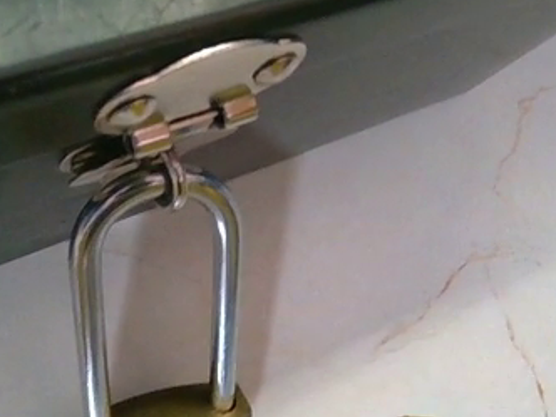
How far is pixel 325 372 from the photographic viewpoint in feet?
0.48

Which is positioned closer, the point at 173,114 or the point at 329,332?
the point at 173,114

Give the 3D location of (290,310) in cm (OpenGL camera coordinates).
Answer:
(0.2, -2.2, -14.6)

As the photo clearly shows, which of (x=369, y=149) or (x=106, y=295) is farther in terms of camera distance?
(x=369, y=149)

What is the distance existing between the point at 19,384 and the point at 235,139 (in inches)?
2.46

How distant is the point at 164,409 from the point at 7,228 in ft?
0.13

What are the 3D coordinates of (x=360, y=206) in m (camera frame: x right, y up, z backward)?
(0.019, 0.000, -0.160)

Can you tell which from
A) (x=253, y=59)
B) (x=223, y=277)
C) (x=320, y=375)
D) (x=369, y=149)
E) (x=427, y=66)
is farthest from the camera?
(x=369, y=149)

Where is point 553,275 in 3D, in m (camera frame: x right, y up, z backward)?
(0.070, -0.017, -0.178)

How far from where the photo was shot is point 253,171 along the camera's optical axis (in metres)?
0.15

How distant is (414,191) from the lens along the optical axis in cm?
16.8

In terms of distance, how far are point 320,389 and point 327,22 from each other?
0.319 ft

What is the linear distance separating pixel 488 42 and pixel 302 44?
0.06 meters

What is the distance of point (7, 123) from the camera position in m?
0.05

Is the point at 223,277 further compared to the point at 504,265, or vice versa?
the point at 504,265

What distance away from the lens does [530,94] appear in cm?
19.2

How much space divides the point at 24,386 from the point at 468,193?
0.12m

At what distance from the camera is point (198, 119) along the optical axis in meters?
0.07

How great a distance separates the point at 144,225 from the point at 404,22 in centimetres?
7.7

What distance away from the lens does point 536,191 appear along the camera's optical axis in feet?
0.60

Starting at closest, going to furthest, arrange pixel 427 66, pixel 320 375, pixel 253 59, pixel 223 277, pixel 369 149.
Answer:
1. pixel 253 59
2. pixel 223 277
3. pixel 427 66
4. pixel 320 375
5. pixel 369 149

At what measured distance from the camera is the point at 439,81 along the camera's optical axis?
14.2 cm

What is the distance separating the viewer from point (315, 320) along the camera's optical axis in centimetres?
14.8
